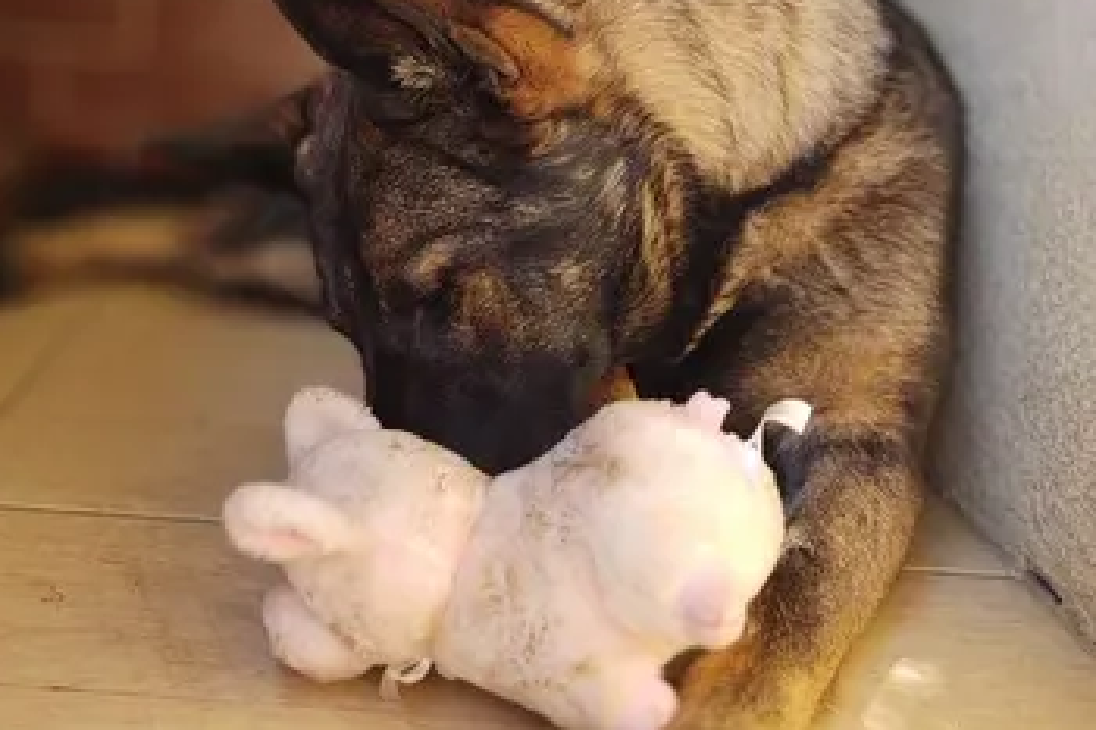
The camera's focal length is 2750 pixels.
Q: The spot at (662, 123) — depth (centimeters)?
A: 119.4cm.
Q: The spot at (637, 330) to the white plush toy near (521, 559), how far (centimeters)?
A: 19.2cm.
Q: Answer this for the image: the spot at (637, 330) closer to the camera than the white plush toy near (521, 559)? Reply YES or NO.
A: NO.
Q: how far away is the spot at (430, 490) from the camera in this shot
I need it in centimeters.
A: 103.5cm.
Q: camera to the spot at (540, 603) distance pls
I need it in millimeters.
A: 1007mm.
